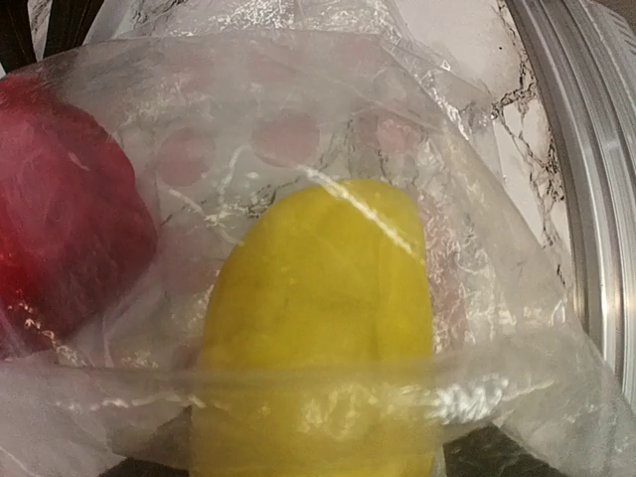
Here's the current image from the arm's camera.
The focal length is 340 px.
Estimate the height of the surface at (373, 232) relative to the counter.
About 1.6 cm
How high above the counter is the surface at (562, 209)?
About 0.0 cm
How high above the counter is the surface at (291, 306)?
About 2.5 cm
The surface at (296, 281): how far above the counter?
About 2.3 cm
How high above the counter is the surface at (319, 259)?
About 2.1 cm
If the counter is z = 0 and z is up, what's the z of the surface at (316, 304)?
About 2.4 cm
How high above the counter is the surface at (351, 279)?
About 2.1 cm
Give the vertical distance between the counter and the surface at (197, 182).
About 0.0 cm
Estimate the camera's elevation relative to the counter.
About 11.0 cm
